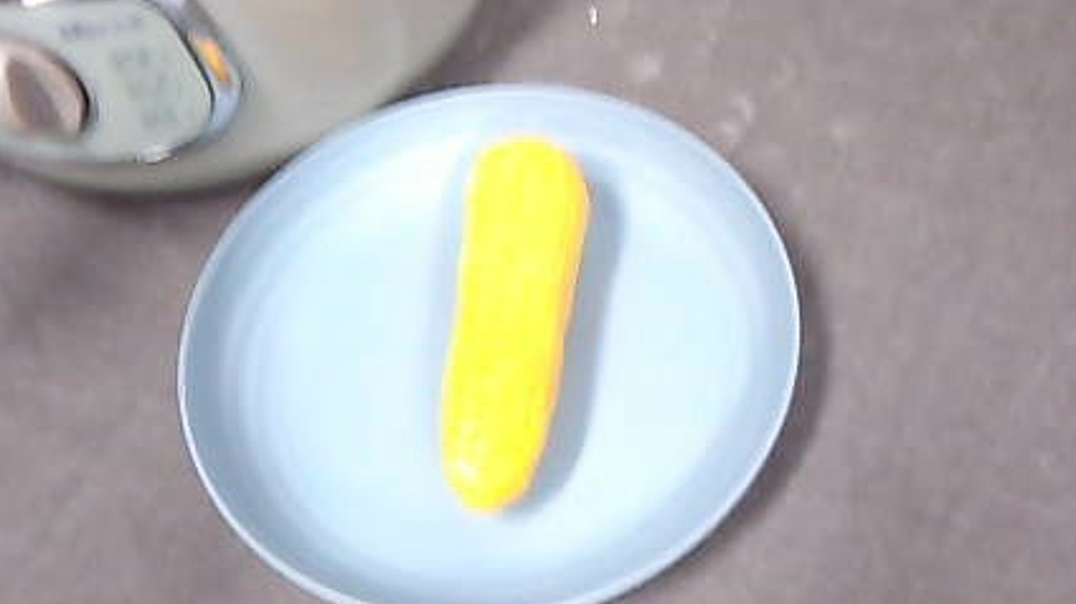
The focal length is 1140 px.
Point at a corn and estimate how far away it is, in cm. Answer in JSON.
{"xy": [529, 194], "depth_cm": 36.7}
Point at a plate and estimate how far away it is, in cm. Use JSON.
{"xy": [321, 313], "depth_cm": 40.4}
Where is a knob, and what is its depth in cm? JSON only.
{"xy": [26, 87], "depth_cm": 36.2}
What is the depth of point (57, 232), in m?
0.448
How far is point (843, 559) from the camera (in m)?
0.342
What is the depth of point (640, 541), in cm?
34.3
